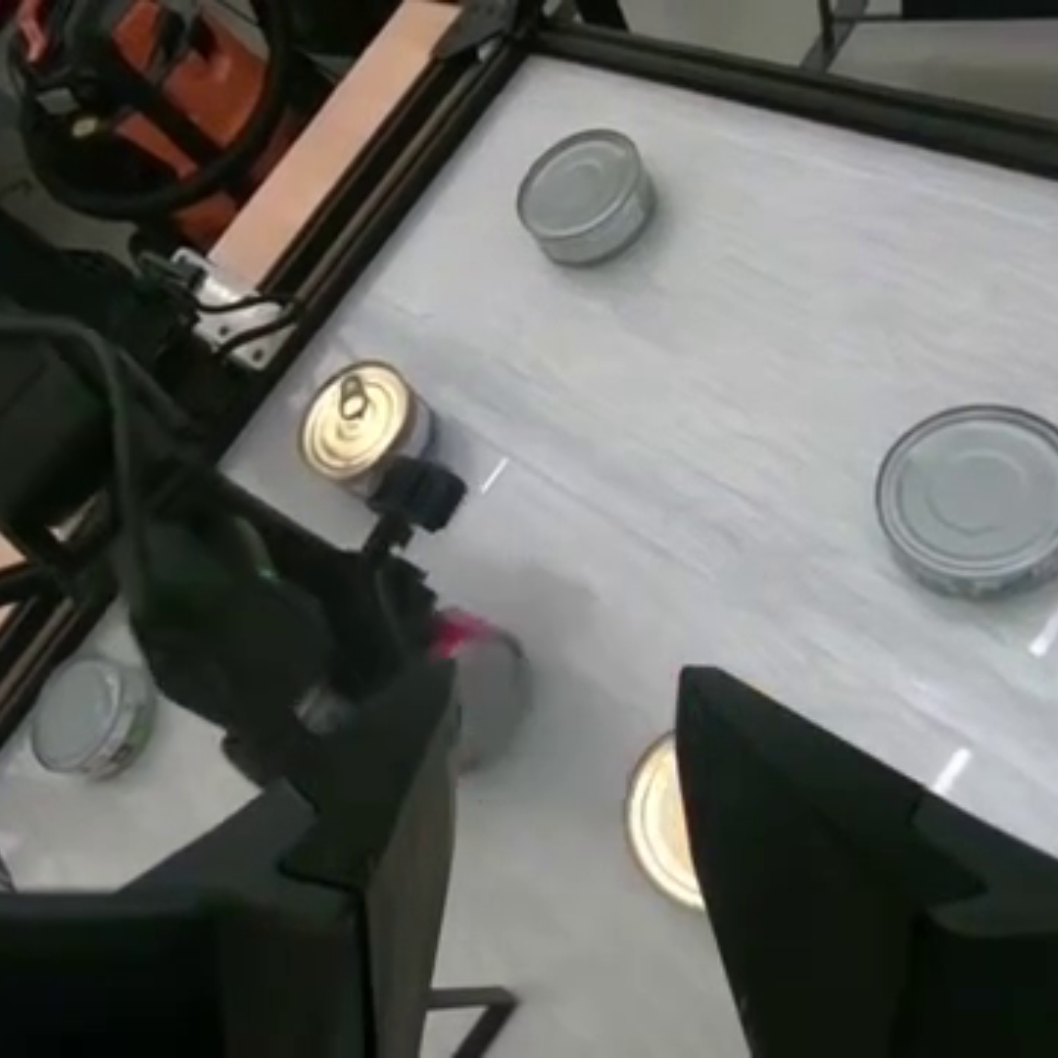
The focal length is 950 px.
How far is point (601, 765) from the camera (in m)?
0.495
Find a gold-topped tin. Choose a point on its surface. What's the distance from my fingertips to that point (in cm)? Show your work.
Where the fingertips would meet: pixel (579, 695), depth ≈ 10.9 cm
Gold-topped tin: pixel (653, 797), depth ≈ 43.0 cm
Forward = object depth − fingertip depth = 43.0 − 10.9 = 32.1 cm
Right of the fingertips ≈ 6.5 cm
Down from the fingertips ≈ 10.1 cm
Total distance = √(forward² + right² + down²) = √(32.1² + 6.5² + 10.1²) = 34.3 cm
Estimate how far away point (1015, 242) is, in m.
0.498
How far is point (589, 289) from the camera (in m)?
0.624
